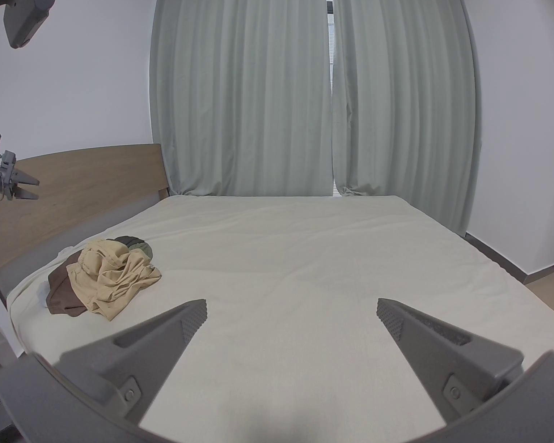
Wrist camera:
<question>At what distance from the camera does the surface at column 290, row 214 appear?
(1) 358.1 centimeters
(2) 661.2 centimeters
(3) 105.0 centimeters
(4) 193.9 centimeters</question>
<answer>3</answer>
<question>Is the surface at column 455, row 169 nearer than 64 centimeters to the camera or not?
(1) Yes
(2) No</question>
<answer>2</answer>
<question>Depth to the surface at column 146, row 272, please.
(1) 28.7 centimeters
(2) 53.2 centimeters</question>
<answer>2</answer>
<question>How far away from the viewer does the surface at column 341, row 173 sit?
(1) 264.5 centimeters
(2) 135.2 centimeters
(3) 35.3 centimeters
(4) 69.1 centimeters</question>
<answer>2</answer>
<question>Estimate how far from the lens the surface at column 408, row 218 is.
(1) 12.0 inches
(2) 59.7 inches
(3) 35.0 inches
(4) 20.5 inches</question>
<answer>3</answer>
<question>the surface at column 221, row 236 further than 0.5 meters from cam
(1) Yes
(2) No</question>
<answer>1</answer>
